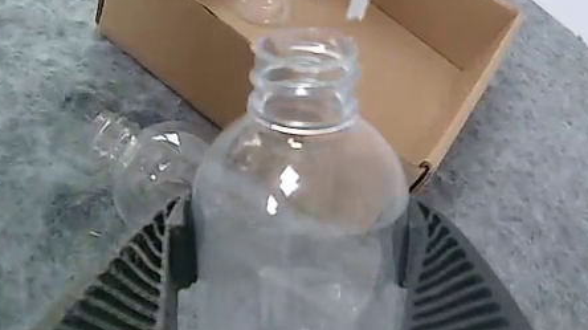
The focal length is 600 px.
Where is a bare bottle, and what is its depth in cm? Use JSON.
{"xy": [147, 163], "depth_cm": 20.7}
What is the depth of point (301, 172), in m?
0.12
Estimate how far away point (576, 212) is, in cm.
27.9
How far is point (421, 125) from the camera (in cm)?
27.9
